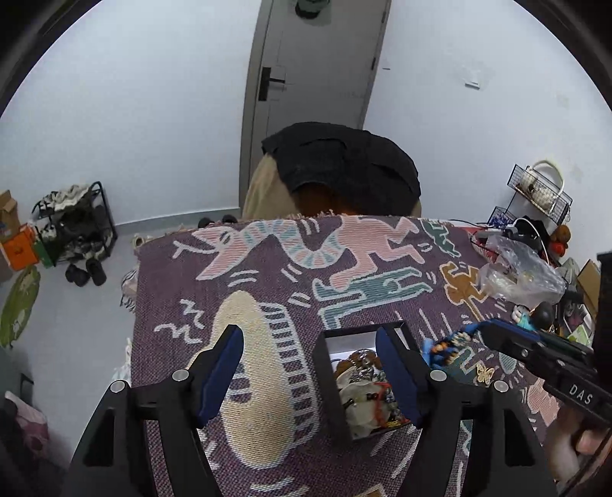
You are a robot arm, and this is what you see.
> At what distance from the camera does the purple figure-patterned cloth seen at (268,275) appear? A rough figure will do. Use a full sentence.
The image puts the purple figure-patterned cloth seen at (268,275) at a depth of 35 cm.
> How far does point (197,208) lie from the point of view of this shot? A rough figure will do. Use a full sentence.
The estimated depth of point (197,208) from the camera is 157 cm.
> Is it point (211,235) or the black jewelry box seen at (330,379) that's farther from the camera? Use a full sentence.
In terms of distance to the camera, between point (211,235) and the black jewelry box seen at (330,379) the larger belongs to point (211,235).
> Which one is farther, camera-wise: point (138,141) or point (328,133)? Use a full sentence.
Of point (138,141) and point (328,133), the more remote from the camera is point (138,141).
